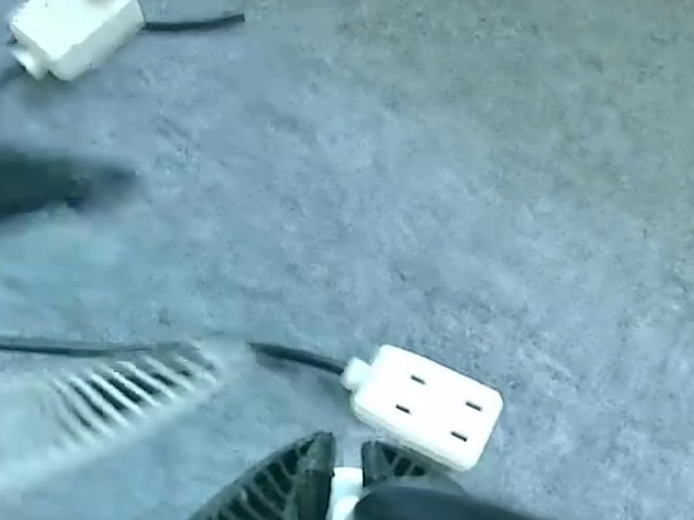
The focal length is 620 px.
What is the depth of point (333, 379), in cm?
23.9
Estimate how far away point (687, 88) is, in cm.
28.3
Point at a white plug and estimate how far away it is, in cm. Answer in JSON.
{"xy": [441, 413], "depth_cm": 21.6}
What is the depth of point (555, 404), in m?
0.238
